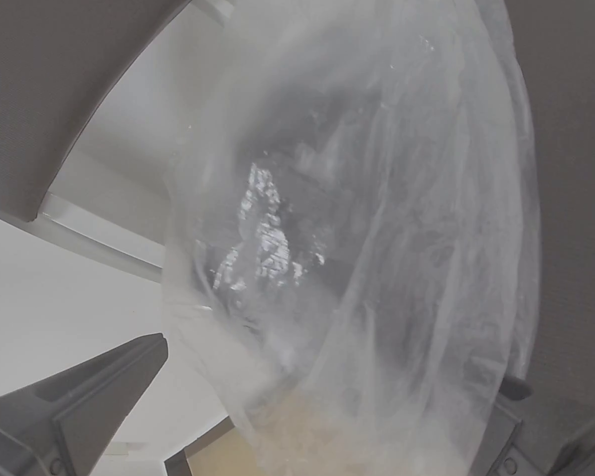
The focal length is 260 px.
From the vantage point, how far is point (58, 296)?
22.8cm

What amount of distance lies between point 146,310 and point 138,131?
1.056 ft

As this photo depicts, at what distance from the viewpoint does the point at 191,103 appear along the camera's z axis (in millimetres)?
417

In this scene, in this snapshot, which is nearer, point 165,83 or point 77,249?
point 77,249

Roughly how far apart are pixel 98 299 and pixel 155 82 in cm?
37.1

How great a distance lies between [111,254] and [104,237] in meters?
0.023

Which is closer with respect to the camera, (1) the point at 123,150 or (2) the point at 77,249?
(2) the point at 77,249

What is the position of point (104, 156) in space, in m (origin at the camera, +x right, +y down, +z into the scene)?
(-0.356, -0.146, 0.385)

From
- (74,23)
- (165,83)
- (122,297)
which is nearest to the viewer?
(74,23)

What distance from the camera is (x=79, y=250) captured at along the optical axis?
215 mm

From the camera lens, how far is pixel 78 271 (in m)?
0.226

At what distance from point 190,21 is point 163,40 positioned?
0.060 m

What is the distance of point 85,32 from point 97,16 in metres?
0.023

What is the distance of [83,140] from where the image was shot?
35.3cm

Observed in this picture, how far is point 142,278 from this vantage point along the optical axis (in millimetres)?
270

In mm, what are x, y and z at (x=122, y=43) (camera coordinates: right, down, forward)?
(-173, -192, 177)

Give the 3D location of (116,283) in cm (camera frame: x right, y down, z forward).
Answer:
(-20.8, 5.7, 25.7)

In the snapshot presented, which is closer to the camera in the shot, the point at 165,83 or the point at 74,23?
the point at 74,23

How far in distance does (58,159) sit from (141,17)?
17.1 cm

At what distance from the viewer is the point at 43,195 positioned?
6.75 inches

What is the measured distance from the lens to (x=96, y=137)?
14.25 inches

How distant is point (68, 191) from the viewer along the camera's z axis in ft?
0.687

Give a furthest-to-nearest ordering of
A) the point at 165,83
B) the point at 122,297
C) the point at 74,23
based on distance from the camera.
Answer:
the point at 165,83
the point at 122,297
the point at 74,23
